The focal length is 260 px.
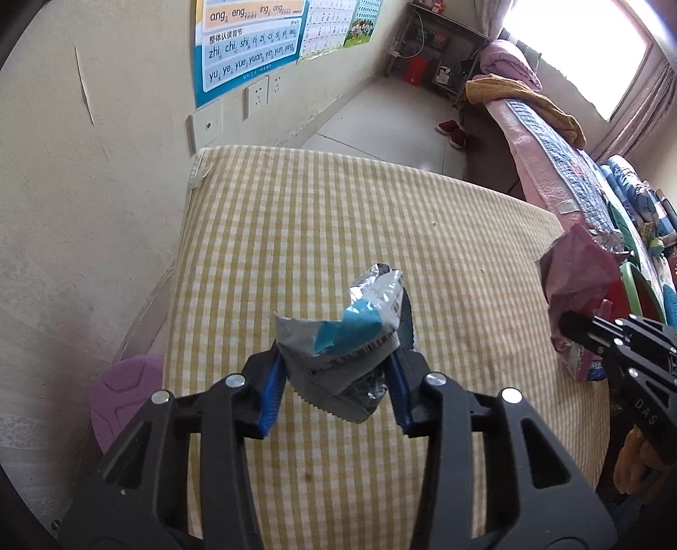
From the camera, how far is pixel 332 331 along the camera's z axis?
3.56 inches

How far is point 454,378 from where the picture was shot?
0.173 meters

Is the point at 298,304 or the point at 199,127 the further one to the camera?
the point at 199,127

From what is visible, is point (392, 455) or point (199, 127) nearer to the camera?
point (392, 455)

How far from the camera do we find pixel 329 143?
3.354 feet

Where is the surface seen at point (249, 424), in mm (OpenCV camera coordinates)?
(-26, 47, 64)

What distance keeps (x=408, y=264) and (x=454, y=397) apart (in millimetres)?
156

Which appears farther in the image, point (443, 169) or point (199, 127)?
point (443, 169)

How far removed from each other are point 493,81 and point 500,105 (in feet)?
0.710

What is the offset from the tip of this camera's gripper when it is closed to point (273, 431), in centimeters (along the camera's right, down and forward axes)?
(-3.8, 6.6, 0.0)

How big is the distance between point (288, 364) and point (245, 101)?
0.607 metres

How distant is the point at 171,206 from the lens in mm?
440

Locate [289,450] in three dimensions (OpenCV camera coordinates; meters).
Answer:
(-0.028, 0.112, 0.127)

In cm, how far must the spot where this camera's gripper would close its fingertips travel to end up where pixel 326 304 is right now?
5.1

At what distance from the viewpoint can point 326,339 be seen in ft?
0.296

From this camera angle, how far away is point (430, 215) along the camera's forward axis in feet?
0.828

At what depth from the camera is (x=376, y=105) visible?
1.334 metres

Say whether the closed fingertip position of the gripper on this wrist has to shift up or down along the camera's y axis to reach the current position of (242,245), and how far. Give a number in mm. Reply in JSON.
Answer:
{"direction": "up", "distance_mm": 50}

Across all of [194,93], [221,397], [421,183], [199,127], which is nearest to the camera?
[221,397]

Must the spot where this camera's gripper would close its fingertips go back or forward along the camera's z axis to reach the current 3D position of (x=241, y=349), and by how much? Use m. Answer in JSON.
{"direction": "forward", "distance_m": 0.021}

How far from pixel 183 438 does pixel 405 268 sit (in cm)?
19.4

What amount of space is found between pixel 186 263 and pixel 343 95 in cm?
131.1

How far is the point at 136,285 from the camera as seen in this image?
41.3 cm

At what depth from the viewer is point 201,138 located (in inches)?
16.56

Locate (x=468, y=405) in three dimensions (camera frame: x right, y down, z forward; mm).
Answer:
(40, 42, 63)

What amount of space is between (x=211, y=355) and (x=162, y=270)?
467 millimetres

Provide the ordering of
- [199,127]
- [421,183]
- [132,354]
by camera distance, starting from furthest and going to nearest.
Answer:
1. [132,354]
2. [199,127]
3. [421,183]
